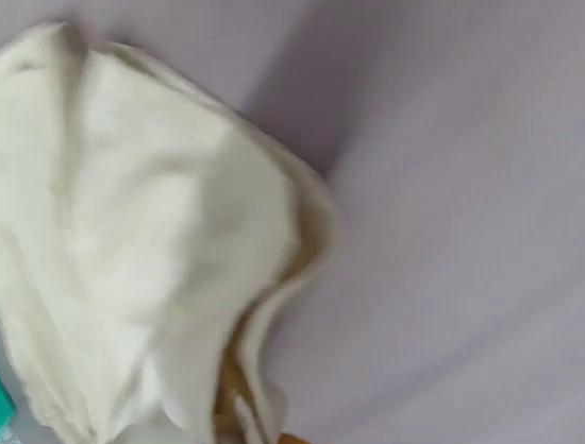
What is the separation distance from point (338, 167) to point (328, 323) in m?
0.086

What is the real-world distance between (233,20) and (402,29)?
9.0 centimetres

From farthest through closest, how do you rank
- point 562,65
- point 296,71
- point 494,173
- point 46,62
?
point 46,62 → point 296,71 → point 494,173 → point 562,65

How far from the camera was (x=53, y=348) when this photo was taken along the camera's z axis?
0.418 meters

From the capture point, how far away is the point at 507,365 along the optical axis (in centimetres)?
19.5

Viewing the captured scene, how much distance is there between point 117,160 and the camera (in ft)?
0.887

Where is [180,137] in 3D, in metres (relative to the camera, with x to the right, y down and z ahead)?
(-0.063, -0.048, 0.247)

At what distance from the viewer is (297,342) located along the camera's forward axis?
10.01 inches

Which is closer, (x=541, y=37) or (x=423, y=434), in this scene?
(x=541, y=37)

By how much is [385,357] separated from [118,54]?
0.812 ft

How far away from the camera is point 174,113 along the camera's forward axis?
0.809 ft

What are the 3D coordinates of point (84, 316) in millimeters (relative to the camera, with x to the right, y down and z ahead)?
(-178, 80, 349)

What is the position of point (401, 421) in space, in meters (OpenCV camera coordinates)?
(0.064, 0.114, 0.234)

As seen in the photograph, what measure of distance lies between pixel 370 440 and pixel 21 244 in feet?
1.206

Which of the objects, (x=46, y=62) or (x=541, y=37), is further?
(x=46, y=62)

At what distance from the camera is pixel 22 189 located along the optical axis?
0.358m

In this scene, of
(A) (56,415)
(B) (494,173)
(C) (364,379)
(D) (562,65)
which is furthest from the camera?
(A) (56,415)

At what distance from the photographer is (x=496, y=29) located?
0.524 ft

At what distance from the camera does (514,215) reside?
17.8 cm

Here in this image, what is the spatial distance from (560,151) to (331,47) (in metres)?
0.114

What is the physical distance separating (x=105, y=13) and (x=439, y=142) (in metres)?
0.228

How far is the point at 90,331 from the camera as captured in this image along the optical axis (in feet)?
1.144

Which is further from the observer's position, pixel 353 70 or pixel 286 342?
pixel 286 342
